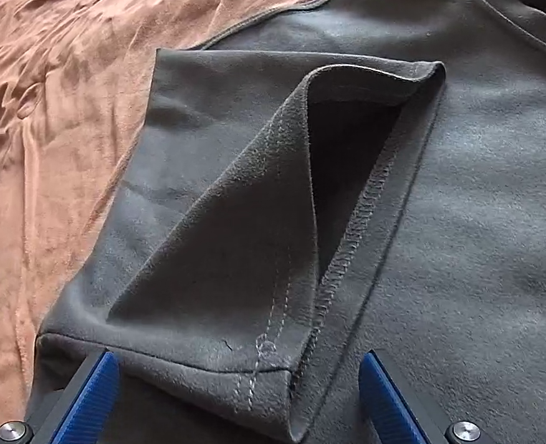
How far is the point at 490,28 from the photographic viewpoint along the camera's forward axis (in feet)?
0.571

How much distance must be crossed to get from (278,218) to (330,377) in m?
0.062

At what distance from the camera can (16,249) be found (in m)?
0.295

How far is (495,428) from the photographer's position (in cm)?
10.6

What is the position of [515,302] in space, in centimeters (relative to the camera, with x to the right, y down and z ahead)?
(9.2, 2.7, 12.6)

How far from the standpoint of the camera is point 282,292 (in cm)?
14.6

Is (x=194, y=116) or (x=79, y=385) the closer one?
(x=79, y=385)

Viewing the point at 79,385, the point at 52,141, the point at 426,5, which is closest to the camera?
the point at 79,385

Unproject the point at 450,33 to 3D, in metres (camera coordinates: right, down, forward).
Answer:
(0.099, -0.105, 0.185)

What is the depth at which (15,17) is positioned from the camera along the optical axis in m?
0.559

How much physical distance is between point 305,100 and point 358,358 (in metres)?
0.097

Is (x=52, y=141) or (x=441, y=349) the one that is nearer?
(x=441, y=349)

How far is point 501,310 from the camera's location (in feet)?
0.416

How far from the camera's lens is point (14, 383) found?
8.45 inches

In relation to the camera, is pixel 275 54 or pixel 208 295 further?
pixel 275 54

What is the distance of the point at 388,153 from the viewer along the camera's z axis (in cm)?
17.1

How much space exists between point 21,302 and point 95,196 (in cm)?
10.2

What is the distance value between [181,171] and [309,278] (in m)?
0.104

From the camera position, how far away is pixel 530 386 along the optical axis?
0.108 m

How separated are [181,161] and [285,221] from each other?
0.094m

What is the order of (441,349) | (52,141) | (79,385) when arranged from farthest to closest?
(52,141) > (441,349) > (79,385)

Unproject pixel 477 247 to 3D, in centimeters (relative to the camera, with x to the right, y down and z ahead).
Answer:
(8.1, 0.8, 14.2)

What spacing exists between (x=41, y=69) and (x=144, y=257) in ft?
1.348
